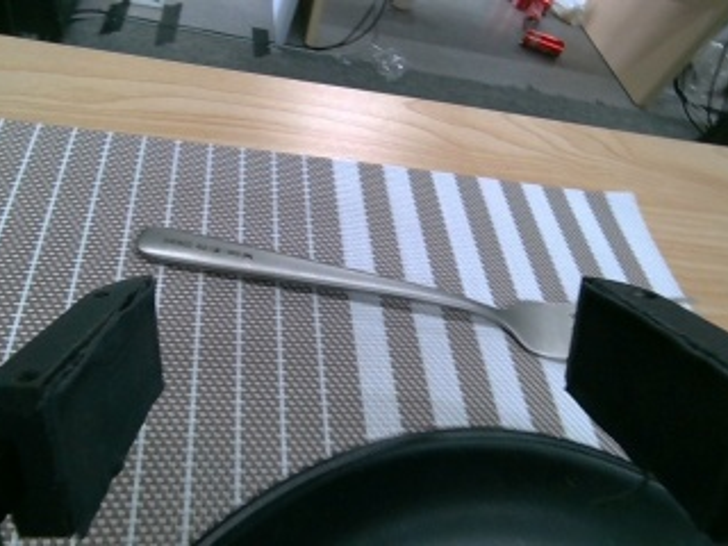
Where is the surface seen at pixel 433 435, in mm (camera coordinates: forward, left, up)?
(120, -16, -39)

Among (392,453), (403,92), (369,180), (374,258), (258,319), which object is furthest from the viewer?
(403,92)

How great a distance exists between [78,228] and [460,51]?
5.585 feet

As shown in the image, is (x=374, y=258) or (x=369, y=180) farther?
(x=369, y=180)

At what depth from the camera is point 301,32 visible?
1.424 meters

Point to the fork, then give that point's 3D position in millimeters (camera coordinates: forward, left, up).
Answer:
(351, 283), at (171, 5, -3)

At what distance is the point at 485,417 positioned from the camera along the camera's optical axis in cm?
16.1

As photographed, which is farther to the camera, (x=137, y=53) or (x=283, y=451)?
(x=137, y=53)

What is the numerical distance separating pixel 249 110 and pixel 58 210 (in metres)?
0.091

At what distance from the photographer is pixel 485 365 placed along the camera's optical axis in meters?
0.172

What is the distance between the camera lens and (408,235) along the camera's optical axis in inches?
7.71

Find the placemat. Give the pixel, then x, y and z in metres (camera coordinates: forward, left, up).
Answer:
(10,205), at (0.152, 0.117, 0.022)

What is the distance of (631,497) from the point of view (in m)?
0.128

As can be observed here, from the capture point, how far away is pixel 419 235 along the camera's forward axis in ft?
0.649

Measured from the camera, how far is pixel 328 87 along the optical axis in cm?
23.7

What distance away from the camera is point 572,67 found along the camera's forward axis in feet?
5.909

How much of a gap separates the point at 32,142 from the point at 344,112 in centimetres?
13.0

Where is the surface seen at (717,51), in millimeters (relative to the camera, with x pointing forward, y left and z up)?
(1854, -1244, 786)

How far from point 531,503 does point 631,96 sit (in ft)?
6.569
